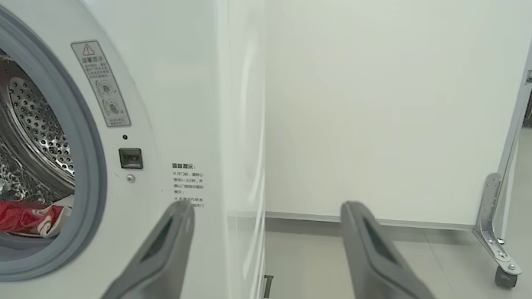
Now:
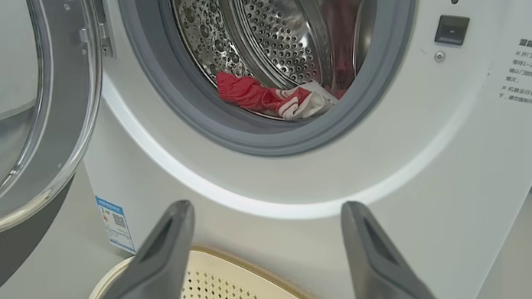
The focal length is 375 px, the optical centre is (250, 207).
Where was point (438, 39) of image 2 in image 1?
[124, 166]
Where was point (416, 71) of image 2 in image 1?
[119, 191]
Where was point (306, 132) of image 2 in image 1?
[51, 252]
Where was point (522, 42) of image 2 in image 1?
[174, 165]
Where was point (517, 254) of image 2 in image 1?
[318, 294]
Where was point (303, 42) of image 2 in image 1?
hidden
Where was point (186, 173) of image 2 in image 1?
out of view
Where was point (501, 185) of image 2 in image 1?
[210, 271]
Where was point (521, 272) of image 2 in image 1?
out of view
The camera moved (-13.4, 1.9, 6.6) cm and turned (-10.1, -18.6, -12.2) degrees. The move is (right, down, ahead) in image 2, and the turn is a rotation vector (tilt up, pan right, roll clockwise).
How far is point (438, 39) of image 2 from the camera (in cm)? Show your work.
In image 1: (124, 166)
Lens distortion: small
Without the rotation = (124, 166) rotated by (10.1, 18.6, 12.2) degrees = (266, 88)
Shift in x = 266 - 438 = -172 px
Pixels from centre = 266 - 250 = 16 px
Depth = (focal length × move right - pixels from centre × move ahead) / shift = (375 × (-13.4) - 16 × 6.6) / (-172) = (-5025 - 105.6) / (-172) = -5130.6 / (-172) = 29.8 cm
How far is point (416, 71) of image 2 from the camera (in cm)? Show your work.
In image 1: (119, 191)
Lens distortion: small
Without the rotation = (119, 191) rotated by (10.1, 18.6, 12.2) degrees = (256, 112)
Shift in x = 256 - 416 = -160 px
Pixels from centre = 256 - 250 = 6 px
Depth = (focal length × move right - pixels from centre × move ahead) / shift = (375 × (-13.4) - 6 × 6.6) / (-160) = (-5025 - 39.6) / (-160) = -5064.6 / (-160) = 31.7 cm
